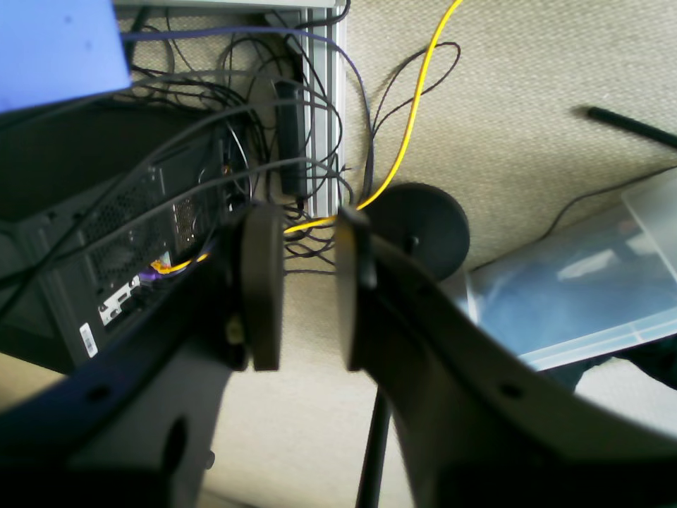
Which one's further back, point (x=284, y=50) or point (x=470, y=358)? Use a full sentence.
Of point (x=284, y=50) and point (x=470, y=358), the one farther from the camera is point (x=284, y=50).
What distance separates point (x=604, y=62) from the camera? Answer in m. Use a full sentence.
The range from the camera to point (x=604, y=62) is 0.30 m.
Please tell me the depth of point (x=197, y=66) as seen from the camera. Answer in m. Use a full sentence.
Point (x=197, y=66) appears at a camera distance of 0.36 m.
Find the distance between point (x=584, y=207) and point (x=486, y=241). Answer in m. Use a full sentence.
The real-world distance between point (x=584, y=207) and point (x=486, y=241) is approximately 0.09 m.
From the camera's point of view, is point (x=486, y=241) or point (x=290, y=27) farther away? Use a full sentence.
Of point (x=290, y=27) and point (x=486, y=241), the more distant from the viewpoint is point (x=486, y=241).
